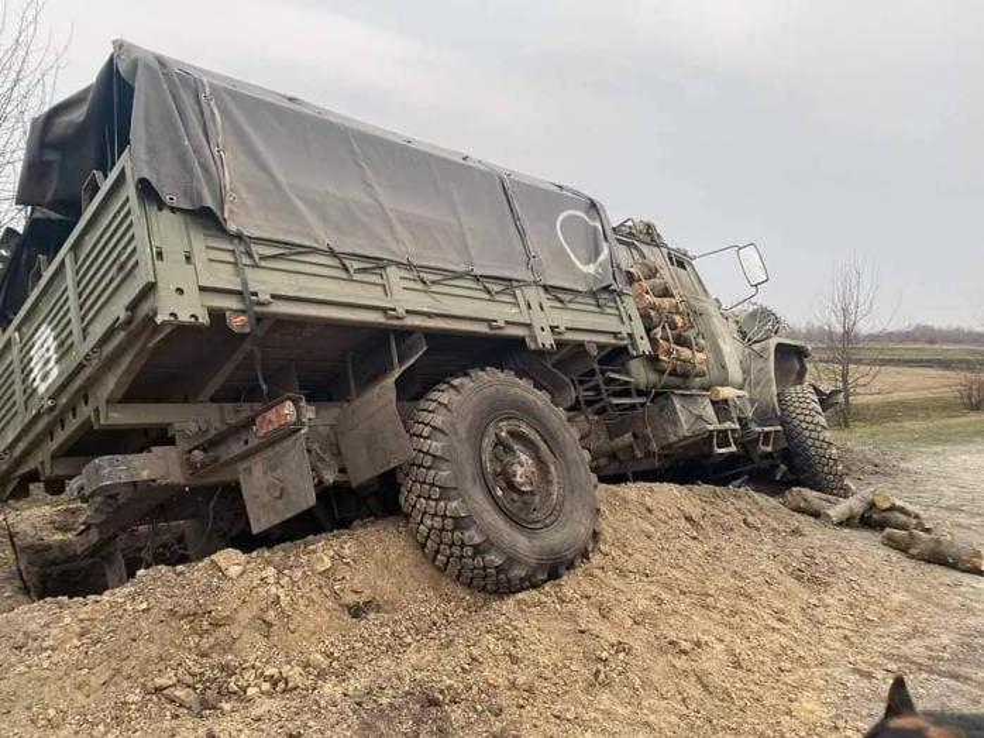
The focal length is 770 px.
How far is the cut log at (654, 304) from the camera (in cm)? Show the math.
Edge pixels: (635, 302), (678, 306)
True size ≈ 37.4 cm
Size in pixels = √((678 − 635)² + (306 − 302)²) = 43 px
Depth = focal length × true size ÷ size in pixels = 770 × 37.4 ÷ 43 = 669.7 cm
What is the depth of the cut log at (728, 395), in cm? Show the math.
Edge pixels: (708, 395), (747, 393)
True size ≈ 35.4 cm
Size in pixels = √((747 − 708)² + (395 − 393)²) = 39 px
Depth = focal length × true size ÷ size in pixels = 770 × 35.4 ÷ 39 = 698.9 cm
